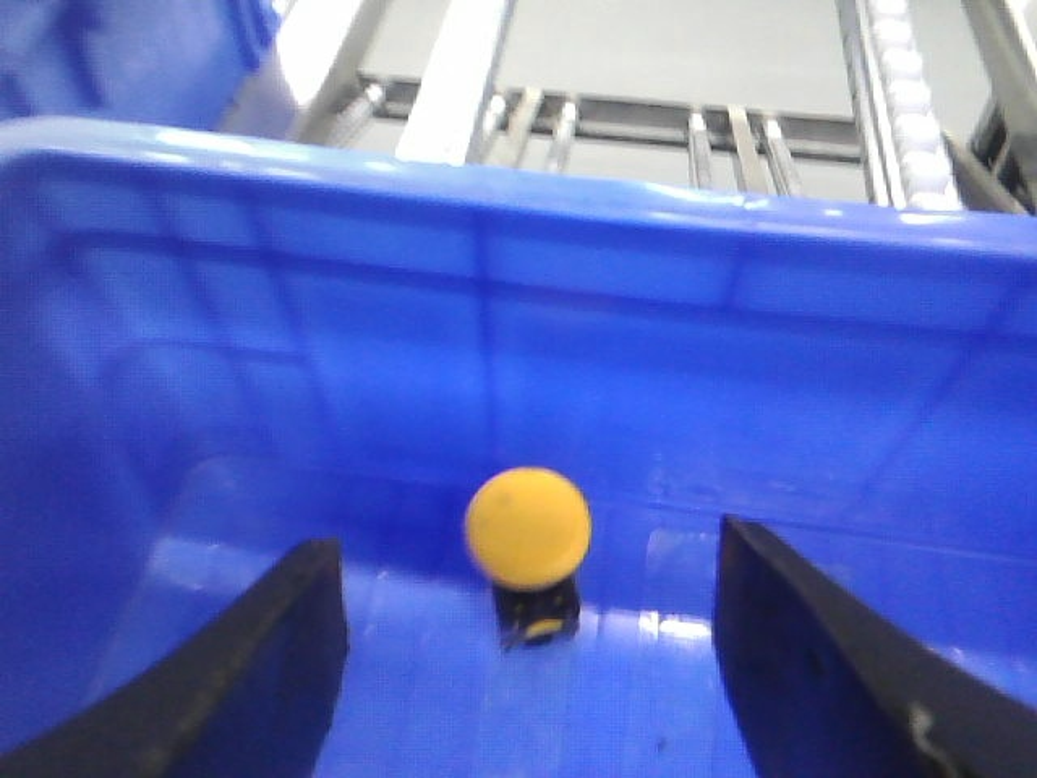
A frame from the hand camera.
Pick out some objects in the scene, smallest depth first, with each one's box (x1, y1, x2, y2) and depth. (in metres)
1. blue plastic bin: [0, 120, 1037, 778], 0.268 m
2. blue plastic bin: [0, 0, 280, 128], 0.392 m

